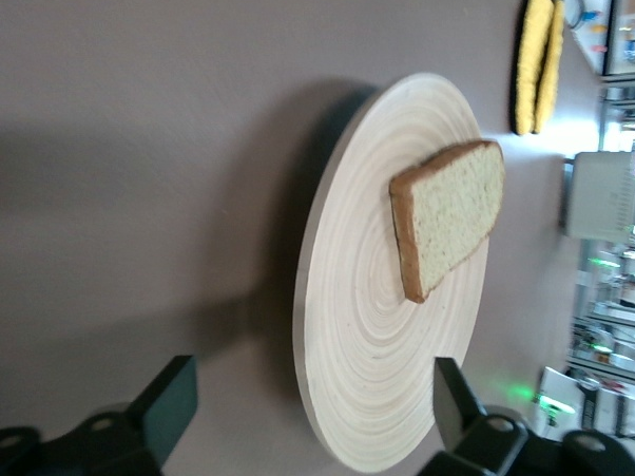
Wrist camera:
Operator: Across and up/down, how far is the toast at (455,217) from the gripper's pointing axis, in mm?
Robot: Go 112 mm right and 53 mm up.
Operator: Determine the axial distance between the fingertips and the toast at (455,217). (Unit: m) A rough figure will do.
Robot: 0.21 m along the approach axis.
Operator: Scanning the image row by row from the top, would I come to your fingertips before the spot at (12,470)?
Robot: Yes.
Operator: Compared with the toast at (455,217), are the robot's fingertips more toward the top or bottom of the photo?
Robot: The robot's fingertips are closer to the bottom edge than the toast at (455,217).
